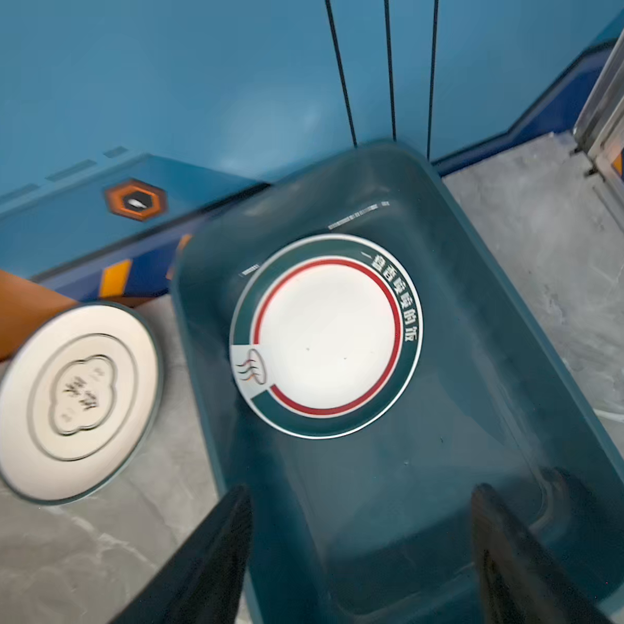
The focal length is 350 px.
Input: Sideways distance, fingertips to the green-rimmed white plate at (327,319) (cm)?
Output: Looks like 3.4 cm to the left.
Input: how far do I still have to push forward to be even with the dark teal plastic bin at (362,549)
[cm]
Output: The dark teal plastic bin at (362,549): 10.6 cm.
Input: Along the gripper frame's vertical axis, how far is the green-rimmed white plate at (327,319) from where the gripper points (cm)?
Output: The gripper should go 7.3 cm down.
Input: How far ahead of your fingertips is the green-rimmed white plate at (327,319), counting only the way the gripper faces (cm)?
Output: I'd say 23.1 cm.
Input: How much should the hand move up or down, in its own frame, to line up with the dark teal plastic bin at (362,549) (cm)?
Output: It's 19.9 cm down.
